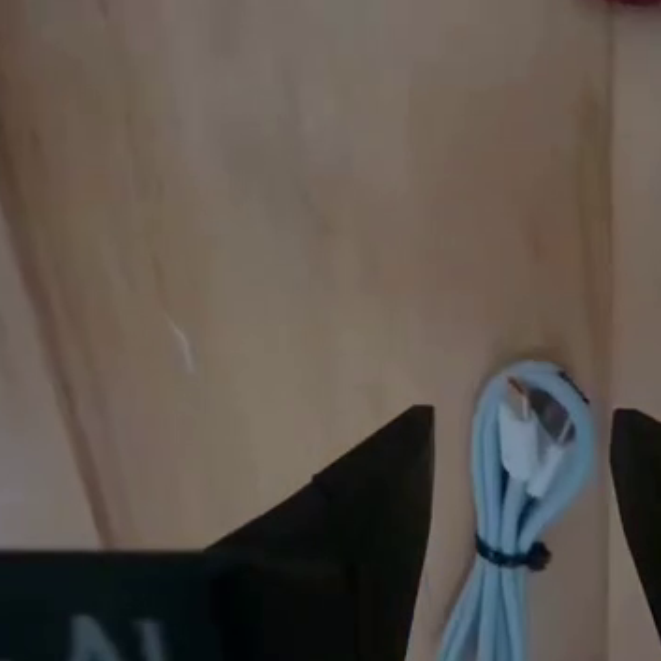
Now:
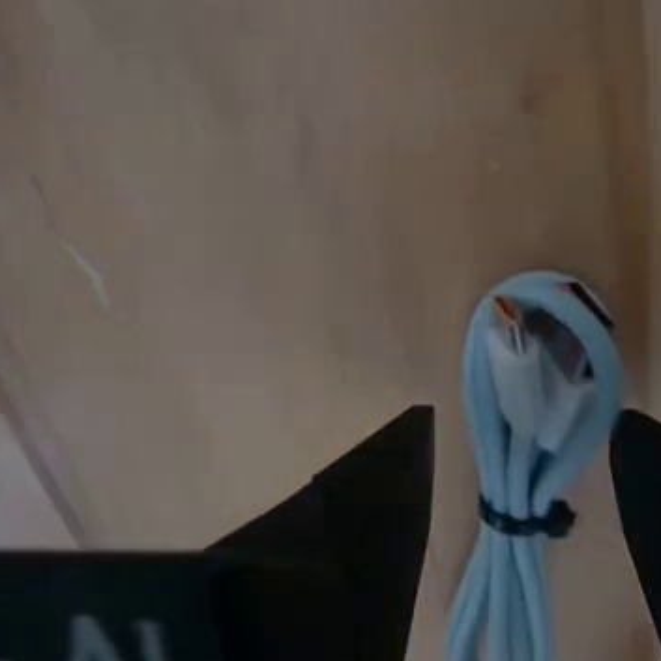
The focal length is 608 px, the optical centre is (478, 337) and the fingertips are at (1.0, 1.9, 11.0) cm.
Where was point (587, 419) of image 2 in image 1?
[568, 472]
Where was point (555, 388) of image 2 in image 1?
[545, 448]
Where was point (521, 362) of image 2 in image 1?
[523, 425]
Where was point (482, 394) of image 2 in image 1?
[487, 448]
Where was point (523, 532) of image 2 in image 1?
[510, 565]
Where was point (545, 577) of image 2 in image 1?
[525, 606]
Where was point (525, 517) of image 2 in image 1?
[512, 554]
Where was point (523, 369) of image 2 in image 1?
[524, 432]
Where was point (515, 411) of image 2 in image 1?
[515, 464]
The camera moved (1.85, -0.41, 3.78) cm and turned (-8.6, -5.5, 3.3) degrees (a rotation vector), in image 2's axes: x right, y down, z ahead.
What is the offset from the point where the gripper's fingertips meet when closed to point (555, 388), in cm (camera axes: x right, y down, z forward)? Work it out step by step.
In image 1: (545, 448)
Lens distortion: small
With the camera's turn undone = (545, 448) rotated by (8.6, 5.5, -3.3) degrees = (607, 351)
Parallax in x = 607 - 555 = 52 px
Pixels from centre = 607 - 478 = 129 px
Depth = (focal length * move right - pixels from centre * move ahead) / parallax = (608 * 1.85 - 129 * 3.78) / 52 = (1124.8 - 487.62) / 52 = 637.18 / 52 = 12.3 cm
Right of the camera = (x - centre x) * depth / focal length = (555 - 478) * 12.3 / 608 = 1.6 cm
Down from the camera = (y - centre y) * depth / focal length = (388 - 337) * 12.3 / 608 = 1.0 cm
Offset = (right, down, depth) - fingertips = (1.6, 1.0, 12.3) - (1.0, 1.9, 11.0) = (0.6, -0.9, 1.3) cm
Between the fingers? maybe
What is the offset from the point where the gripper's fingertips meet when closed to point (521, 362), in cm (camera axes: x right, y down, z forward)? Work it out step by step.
In image 1: (523, 425)
Lens distortion: small
With the camera's turn undone = (523, 425) rotated by (8.6, 5.5, -3.3) degrees = (584, 329)
Parallax in x = 584 - 521 = 63 px
Pixels from centre = 584 - 478 = 106 px
Depth = (focal length * move right - pixels from centre * move ahead) / parallax = (608 * 1.85 - 106 * 3.78) / 63 = (1124.8 - 400.68) / 63 = 724.12 / 63 = 11.5 cm
Right of the camera = (x - centre x) * depth / focal length = (521 - 478) * 11.5 / 608 = 0.8 cm
Down from the camera = (y - centre y) * depth / focal length = (362 - 337) * 11.5 / 608 = 0.5 cm
Offset = (right, down, depth) - fingertips = (0.8, 0.5, 11.5) - (1.0, 1.9, 11.0) = (-0.2, -1.4, 0.5) cm
Between the fingers? maybe
